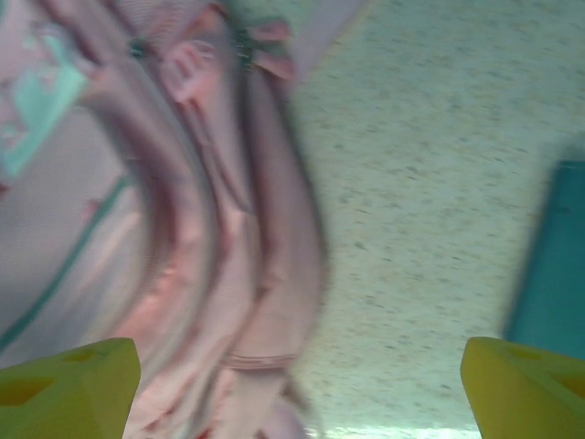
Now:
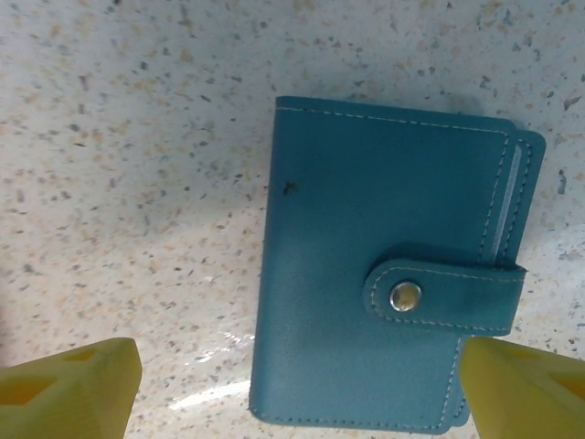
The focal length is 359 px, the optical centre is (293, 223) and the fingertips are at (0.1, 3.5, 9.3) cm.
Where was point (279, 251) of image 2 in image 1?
[549, 245]
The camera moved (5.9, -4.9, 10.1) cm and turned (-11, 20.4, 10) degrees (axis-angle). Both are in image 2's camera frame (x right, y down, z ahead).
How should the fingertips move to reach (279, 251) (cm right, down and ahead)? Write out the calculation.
Match in image 1: (549, 245)
Lens distortion: small
Without the rotation = (549, 245) rotated by (11, -20.4, -10) degrees = (387, 149)
Shift in x = 387 - 279 = 108 px
Pixels from centre = 387 - 293 = 94 px
Depth = (focal length * move right - pixels from centre * move ahead) / shift = (359 * 5.9 - 94 * 10.1) / 108 = (2118.1 - 949.4) / 108 = 1168.7 / 108 = 10.8 cm
Right of the camera = (x - centre x) * depth / focal length = (279 - 293) * 10.8 / 359 = -0.4 cm
Down from the camera = (y - centre y) * depth / focal length = (251 - 223) * 10.8 / 359 = 0.8 cm
From the fingertips = (right, down, depth) - fingertips = (-0.4, 0.8, 10.8) - (0.1, 3.5, 9.3) = (-0.5, -2.7, 1.5) cm
Between the fingers? no
